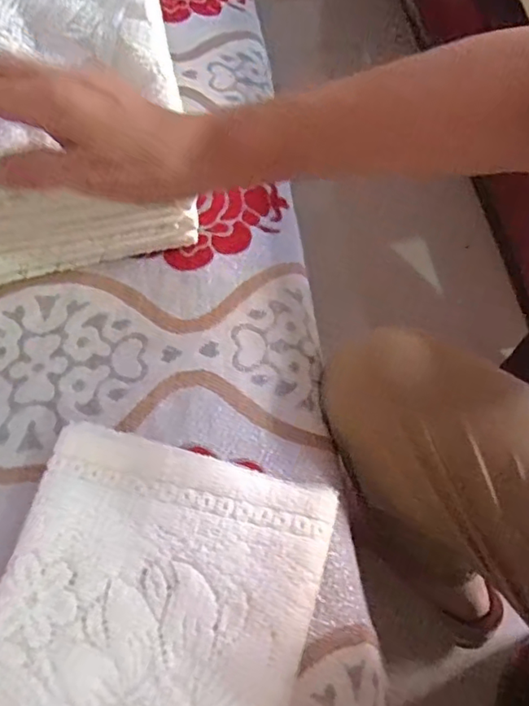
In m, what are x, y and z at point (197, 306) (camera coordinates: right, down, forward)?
(-0.052, -0.037, 0.457)

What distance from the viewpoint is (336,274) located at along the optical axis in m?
1.076

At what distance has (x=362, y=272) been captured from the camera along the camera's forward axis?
106.5 cm

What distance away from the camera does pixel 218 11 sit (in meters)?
0.621

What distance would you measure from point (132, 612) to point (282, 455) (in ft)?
0.455

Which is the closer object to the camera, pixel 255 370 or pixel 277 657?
pixel 277 657

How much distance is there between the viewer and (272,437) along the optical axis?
0.416 metres

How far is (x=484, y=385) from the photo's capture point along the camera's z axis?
0.410m

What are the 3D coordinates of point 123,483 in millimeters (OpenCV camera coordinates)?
(-89, 84, 373)

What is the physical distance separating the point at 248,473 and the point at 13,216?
0.245 meters

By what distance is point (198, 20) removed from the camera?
1.999 feet

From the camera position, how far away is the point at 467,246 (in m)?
0.980

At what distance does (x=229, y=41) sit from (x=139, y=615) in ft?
1.798

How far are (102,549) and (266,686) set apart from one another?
0.415 feet

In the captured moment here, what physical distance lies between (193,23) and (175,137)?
0.361 m

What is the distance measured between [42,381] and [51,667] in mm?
191

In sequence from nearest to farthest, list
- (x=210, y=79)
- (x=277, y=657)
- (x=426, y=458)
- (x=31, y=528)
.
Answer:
(x=277, y=657), (x=31, y=528), (x=426, y=458), (x=210, y=79)

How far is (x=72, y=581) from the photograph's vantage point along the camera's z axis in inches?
13.84

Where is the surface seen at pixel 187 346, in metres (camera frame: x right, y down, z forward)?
(-0.057, -0.004, 0.440)

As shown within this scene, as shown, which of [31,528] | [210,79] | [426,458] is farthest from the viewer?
[210,79]

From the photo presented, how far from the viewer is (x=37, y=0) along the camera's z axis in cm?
48.2
